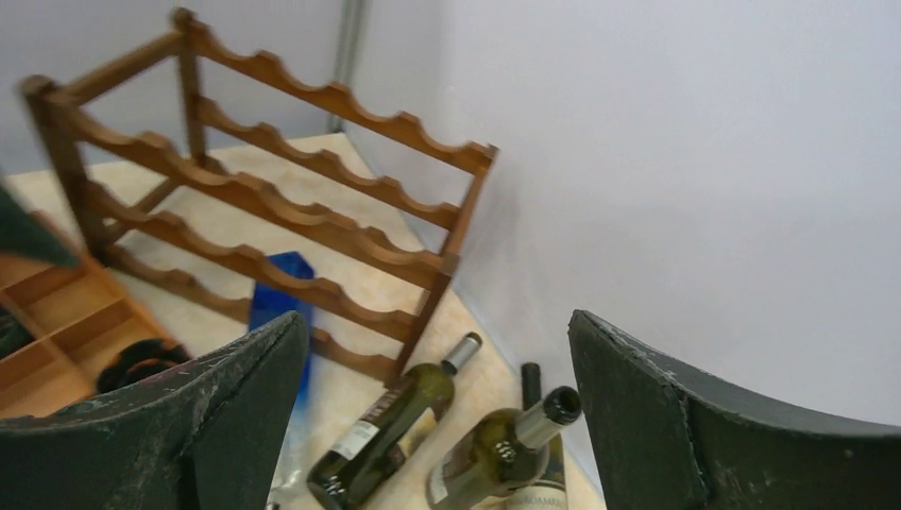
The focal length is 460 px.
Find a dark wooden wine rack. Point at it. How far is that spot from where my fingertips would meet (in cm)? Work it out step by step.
Where the fingertips would meet: pixel (438, 321), depth: about 14.9 cm
Dark wooden wine rack: pixel (67, 126), depth: about 43.3 cm
Ahead = object depth - fingertip depth = 43.3 - 14.9 = 28.4 cm
Right of the fingertips: about -36.2 cm
Down from the fingertips: about -14.6 cm
Total distance = sqrt(ahead^2 + right^2 + down^2) = sqrt(28.4^2 + (-36.2)^2 + (-14.6)^2) = 48.3 cm
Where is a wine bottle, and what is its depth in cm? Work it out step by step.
Position in the image: (370, 452)
Opposite edges: (378, 399), (422, 441)
Span in the image = sqrt((422 - 378)^2 + (441 - 399)^2) = 61 px
Physical span: about 7.1 cm
Depth = focal length * physical span / span in the image = 460 * 7.1 / 61 = 53.5 cm
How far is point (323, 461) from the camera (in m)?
0.495
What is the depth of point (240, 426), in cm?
9.9
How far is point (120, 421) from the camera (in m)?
0.065
